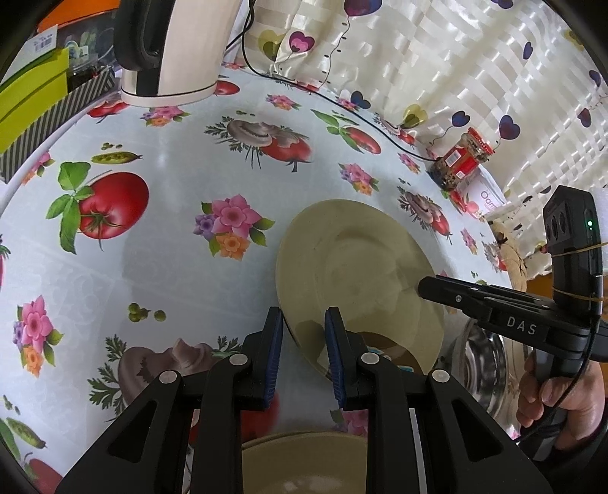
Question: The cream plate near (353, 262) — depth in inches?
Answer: Approximately 6.6 in

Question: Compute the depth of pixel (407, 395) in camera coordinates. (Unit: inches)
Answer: Approximately 2.5 in

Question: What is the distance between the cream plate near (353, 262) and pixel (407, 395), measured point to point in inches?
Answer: Approximately 4.4 in

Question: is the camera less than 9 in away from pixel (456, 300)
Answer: Yes

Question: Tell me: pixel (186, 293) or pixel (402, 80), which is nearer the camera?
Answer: Pixel (186, 293)

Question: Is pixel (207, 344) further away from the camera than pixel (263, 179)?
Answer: No

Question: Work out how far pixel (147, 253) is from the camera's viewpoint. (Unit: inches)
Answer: Approximately 5.2 in

